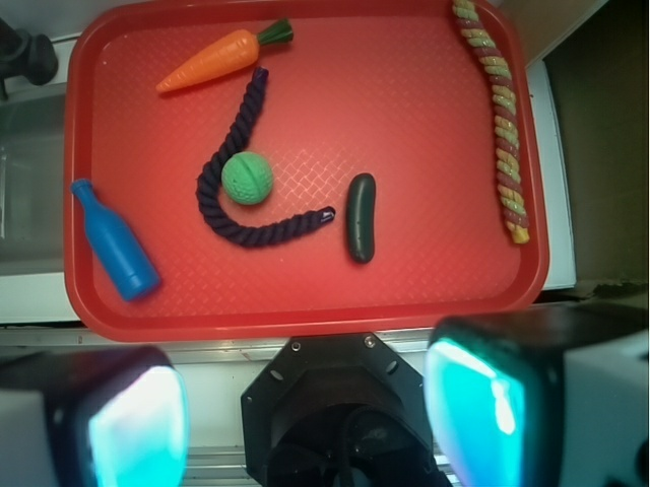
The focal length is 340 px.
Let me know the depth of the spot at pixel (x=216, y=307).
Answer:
281 millimeters
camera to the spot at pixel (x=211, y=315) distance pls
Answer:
280 millimeters
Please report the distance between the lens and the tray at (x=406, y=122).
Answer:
298 millimeters
